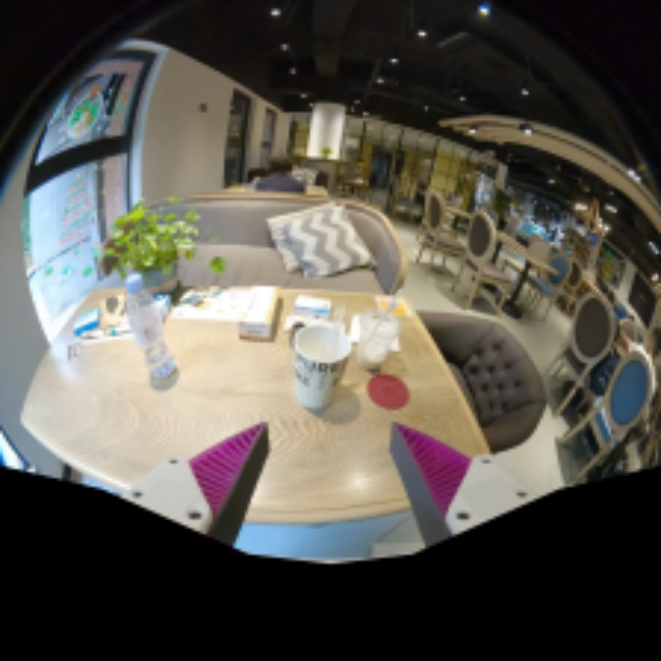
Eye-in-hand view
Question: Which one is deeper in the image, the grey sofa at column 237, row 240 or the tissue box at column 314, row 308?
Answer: grey sofa

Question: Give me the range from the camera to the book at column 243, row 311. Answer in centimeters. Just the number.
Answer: 56.5

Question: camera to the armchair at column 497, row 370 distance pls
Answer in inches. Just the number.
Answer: 32.2

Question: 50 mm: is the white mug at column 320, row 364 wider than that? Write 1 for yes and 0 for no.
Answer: 1

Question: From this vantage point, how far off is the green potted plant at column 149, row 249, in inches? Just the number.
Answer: 19.9

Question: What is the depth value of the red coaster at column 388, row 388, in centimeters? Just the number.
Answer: 51.6

